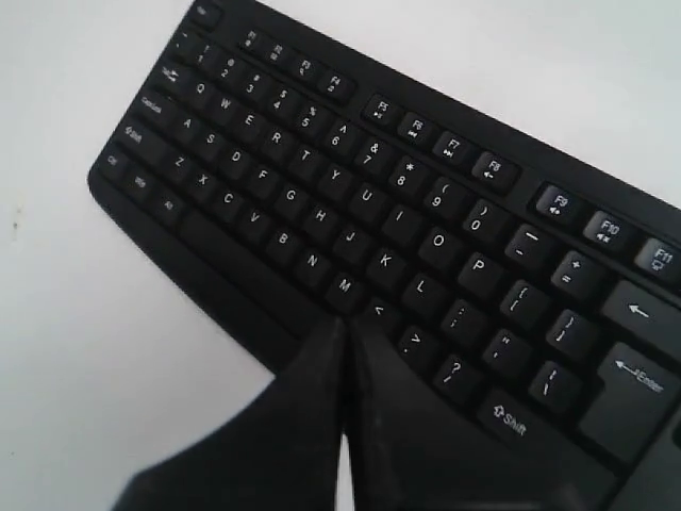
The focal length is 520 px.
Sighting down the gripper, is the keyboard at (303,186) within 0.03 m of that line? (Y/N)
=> Y
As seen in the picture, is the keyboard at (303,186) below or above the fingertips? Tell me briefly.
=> In the picture, the keyboard at (303,186) is above the fingertips.
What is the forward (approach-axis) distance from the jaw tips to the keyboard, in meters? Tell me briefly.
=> I'd say 0.139 m.
